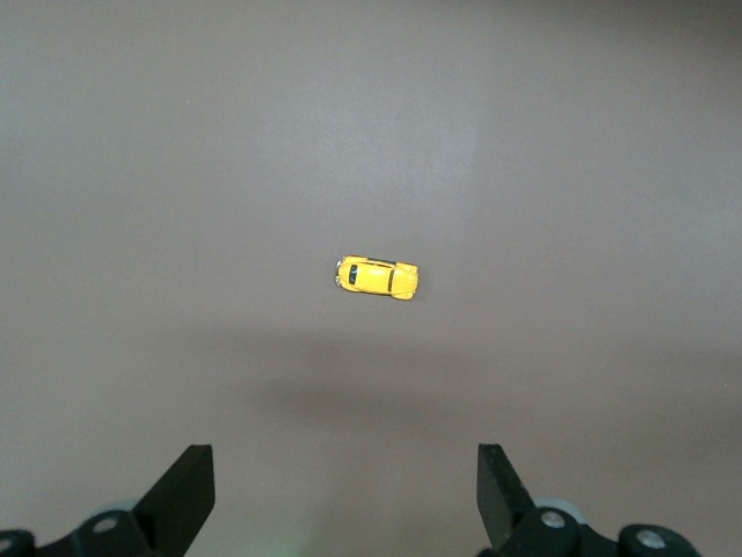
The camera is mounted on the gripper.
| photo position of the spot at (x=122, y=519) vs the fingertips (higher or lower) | Lower |
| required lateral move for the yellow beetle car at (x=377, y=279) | Right |
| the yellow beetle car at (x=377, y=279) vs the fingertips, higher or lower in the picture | Higher |
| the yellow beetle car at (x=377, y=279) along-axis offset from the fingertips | 42 cm |
